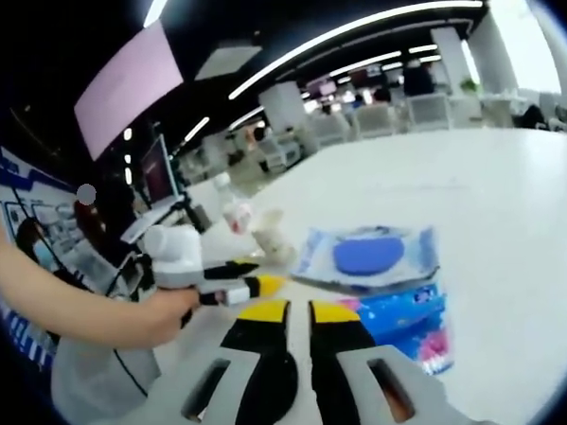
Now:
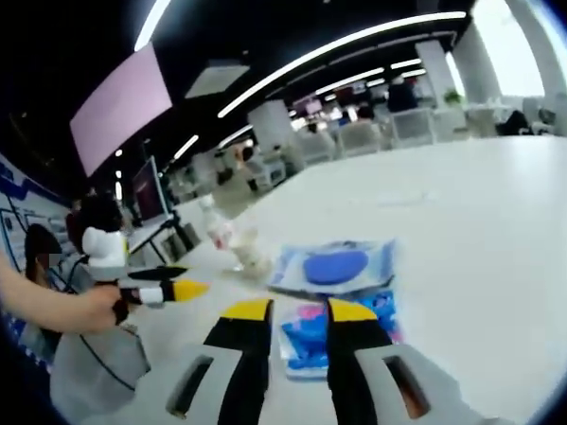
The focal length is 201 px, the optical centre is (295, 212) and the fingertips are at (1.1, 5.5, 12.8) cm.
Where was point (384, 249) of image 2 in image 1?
[422, 237]
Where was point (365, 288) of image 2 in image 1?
[406, 280]
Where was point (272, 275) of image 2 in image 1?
[297, 263]
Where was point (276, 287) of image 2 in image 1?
[303, 277]
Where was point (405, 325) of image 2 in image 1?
[455, 323]
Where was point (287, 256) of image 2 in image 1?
[314, 242]
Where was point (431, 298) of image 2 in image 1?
[474, 293]
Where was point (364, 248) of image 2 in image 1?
[399, 235]
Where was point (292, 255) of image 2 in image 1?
[320, 239]
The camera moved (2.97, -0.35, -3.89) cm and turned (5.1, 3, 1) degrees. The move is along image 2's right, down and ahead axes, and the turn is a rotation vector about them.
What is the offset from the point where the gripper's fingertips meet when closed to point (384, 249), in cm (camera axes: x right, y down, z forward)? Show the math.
Match in image 1: (422, 237)
Lens distortion: too large to triangulate
Depth by eye ≈ 29.1 cm
Right of the camera ≈ 14.1 cm
Down from the camera ≈ 5.9 cm
Offset = (right, down, depth) − fingertips = (14.1, 5.9, 29.1) − (1.1, 5.5, 12.8) = (13.0, 0.4, 16.3) cm
Would closing now pinch that exact spot? no
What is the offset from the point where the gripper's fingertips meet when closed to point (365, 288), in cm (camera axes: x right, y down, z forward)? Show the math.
Match in image 1: (406, 280)
Lens distortion: too large to triangulate
Depth by eye ≈ 23.5 cm
Right of the camera ≈ 9.1 cm
Down from the camera ≈ 9.8 cm
Offset = (right, down, depth) − fingertips = (9.1, 9.8, 23.5) − (1.1, 5.5, 12.8) = (8.0, 4.3, 10.7) cm
Would closing now pinch that exact spot? no
